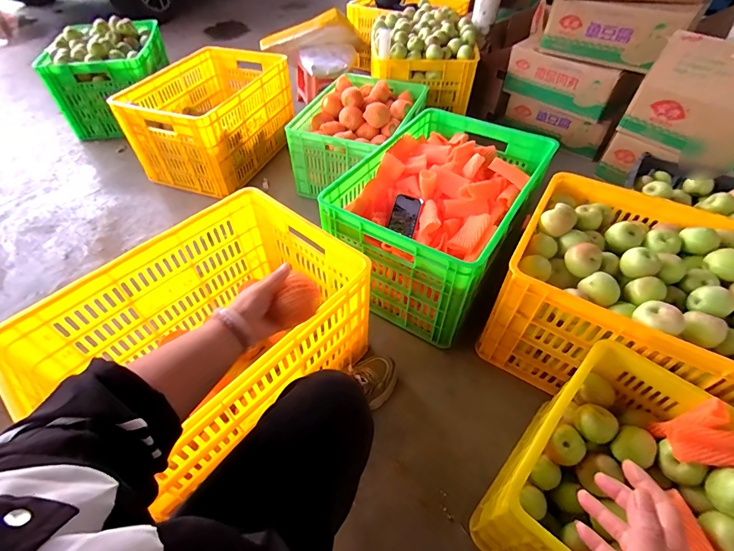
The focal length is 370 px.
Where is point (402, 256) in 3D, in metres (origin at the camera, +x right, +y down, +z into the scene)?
(0.082, -0.044, 0.861)

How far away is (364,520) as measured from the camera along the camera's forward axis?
0.67 metres

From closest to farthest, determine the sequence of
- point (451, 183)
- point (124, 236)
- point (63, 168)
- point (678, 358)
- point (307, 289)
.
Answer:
point (307, 289)
point (678, 358)
point (451, 183)
point (124, 236)
point (63, 168)

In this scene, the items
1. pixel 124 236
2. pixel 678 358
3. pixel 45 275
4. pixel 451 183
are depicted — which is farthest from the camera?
pixel 124 236

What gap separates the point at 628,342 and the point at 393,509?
54.0 cm

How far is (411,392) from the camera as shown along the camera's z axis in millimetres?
971

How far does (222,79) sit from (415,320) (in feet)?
4.48

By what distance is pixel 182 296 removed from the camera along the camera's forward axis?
0.91 m

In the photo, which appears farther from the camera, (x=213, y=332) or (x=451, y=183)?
(x=451, y=183)

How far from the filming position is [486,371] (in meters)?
0.95

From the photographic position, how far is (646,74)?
1.15 meters

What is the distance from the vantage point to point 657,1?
3.761ft

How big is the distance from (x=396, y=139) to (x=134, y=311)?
81.9 cm

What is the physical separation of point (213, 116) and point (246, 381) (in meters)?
0.97

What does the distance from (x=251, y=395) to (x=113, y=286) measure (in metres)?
0.39

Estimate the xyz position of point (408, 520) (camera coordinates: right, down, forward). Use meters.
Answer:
(0.079, 0.477, 0.712)

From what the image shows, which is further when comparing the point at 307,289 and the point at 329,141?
the point at 329,141

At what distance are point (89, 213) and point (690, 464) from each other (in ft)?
5.69

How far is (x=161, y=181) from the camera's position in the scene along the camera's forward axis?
140.7 cm

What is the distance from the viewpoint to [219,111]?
47.45 inches

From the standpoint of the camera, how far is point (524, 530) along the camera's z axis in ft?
1.81

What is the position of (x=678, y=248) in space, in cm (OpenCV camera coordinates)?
(66.1, -5.6, 79.6)

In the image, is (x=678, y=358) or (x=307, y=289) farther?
(x=678, y=358)
